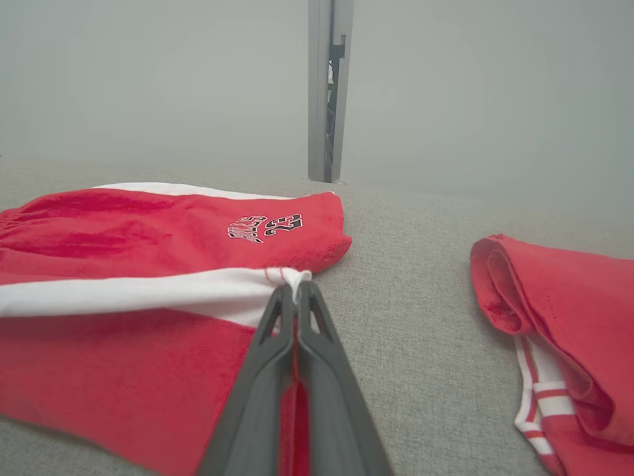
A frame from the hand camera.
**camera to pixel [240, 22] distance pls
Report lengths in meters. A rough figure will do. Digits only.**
0.59

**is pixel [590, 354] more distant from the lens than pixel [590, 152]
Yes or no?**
no

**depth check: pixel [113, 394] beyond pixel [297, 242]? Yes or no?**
no

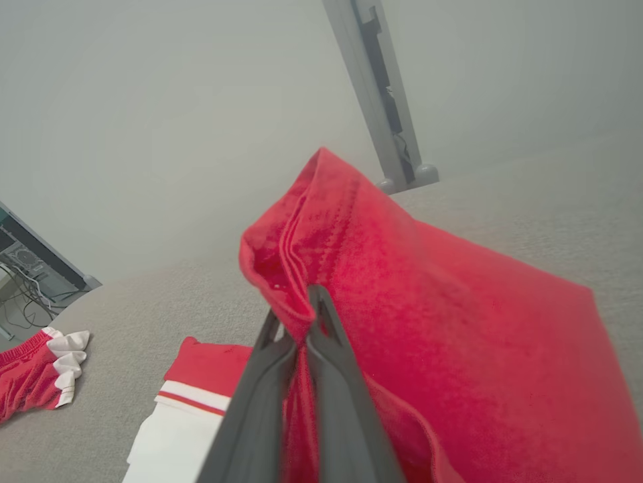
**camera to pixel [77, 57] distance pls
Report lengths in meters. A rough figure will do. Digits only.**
0.57

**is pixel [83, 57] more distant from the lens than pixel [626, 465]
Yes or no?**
yes

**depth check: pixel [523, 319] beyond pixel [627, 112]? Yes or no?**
no

